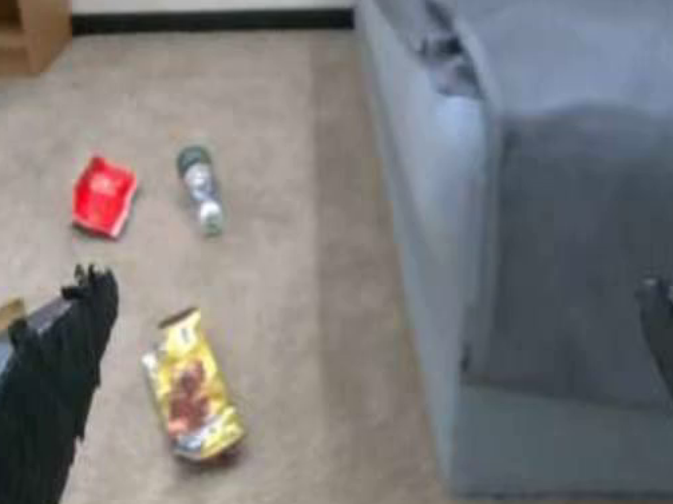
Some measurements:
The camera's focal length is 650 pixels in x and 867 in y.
Compute the norm of the vector from the surface at (79, 16) to the surface at (412, 58). (in millimeters) Digits only. Answer: 1561
Looking at this photo, would you say the surface at (537, 296) is nearer to the camera than the surface at (224, 225)? (Y/N) Answer: Y
depth from camera for the surface at (79, 16)
(in millimeters) Digits only. Answer: 1899
